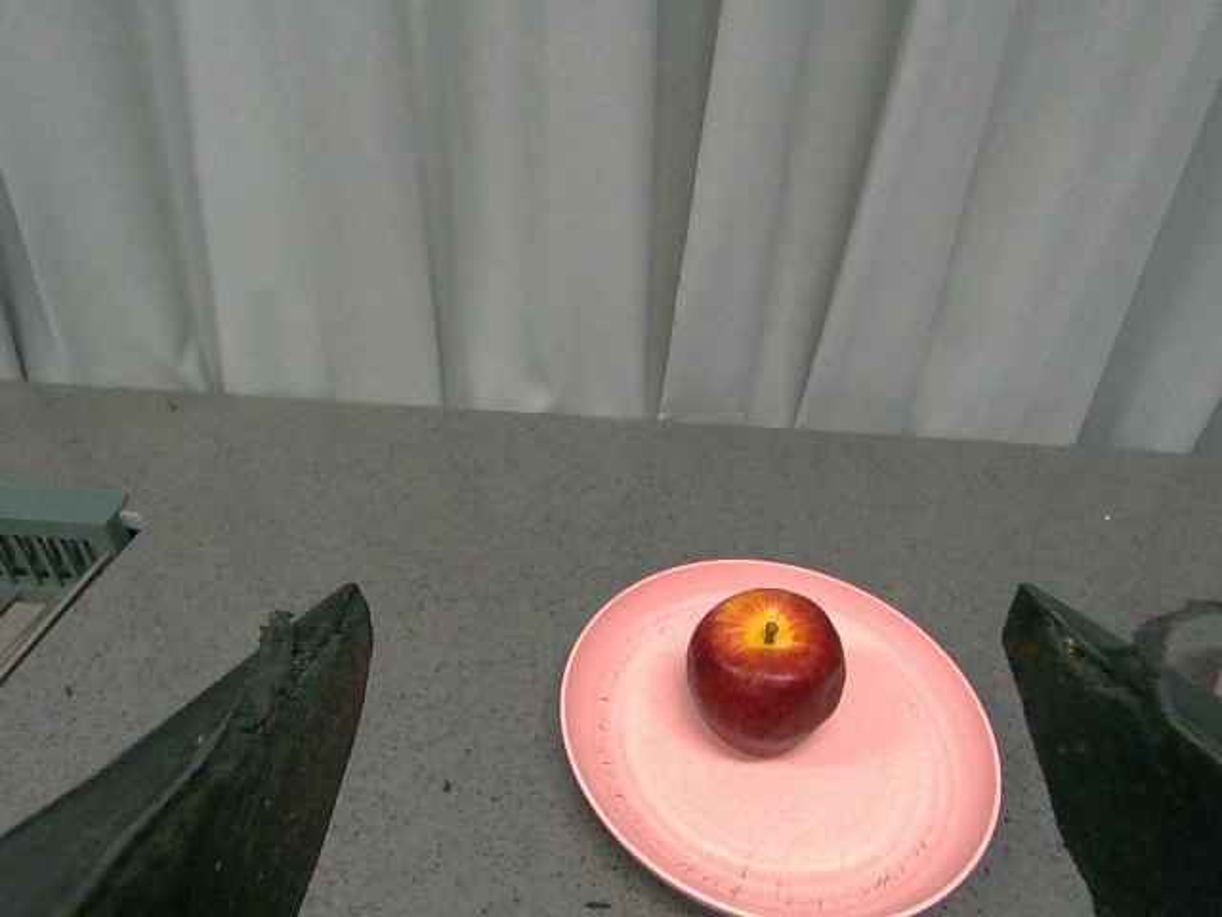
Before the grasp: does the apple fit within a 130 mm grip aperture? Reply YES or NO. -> YES
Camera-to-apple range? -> about 366 mm
